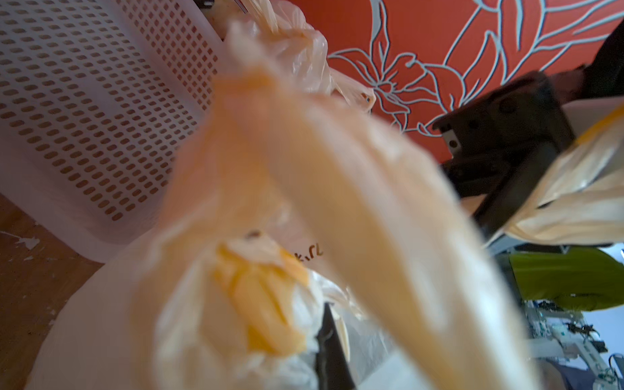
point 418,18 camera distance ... 49.9 cm
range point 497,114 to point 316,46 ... 24.8 cm
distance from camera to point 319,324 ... 8.1 cm
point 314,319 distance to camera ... 8.3 cm
